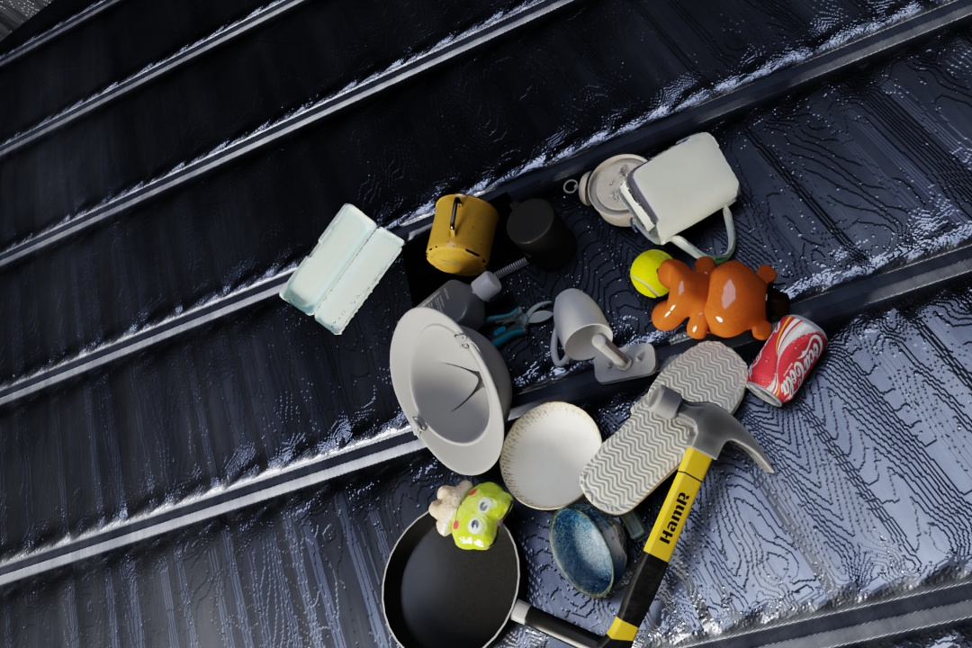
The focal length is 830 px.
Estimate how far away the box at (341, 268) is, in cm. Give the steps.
Endpoints: (376, 223), (307, 315)
Real size ≈ 19.5 cm
Size in pixels = √((376 - 307)² + (315 - 223)²) = 115 px
Distance = focal length × real size / size in pixels = 830 × 19.5 / 115 = 140.7 cm
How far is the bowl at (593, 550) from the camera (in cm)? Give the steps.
Endpoints: (587, 503), (587, 596)
Real size ≈ 11.4 cm
Size in pixels = 596 - 503 = 93 px
Distance = focal length × real size / size in pixels = 830 × 11.4 / 93 = 101.7 cm
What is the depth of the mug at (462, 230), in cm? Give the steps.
Endpoints: (470, 195), (453, 274)
Real size ≈ 12.4 cm
Size in pixels = √((470 - 453)² + (274 - 195)²) = 81 px
Distance = focal length × real size / size in pixels = 830 × 12.4 / 81 = 127.1 cm
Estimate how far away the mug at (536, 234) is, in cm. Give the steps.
Endpoints: (514, 202), (563, 266)
Real size ≈ 12.2 cm
Size in pixels = √((563 - 514)² + (266 - 202)²) = 81 px
Distance = focal length × real size / size in pixels = 830 × 12.2 / 81 = 125.0 cm
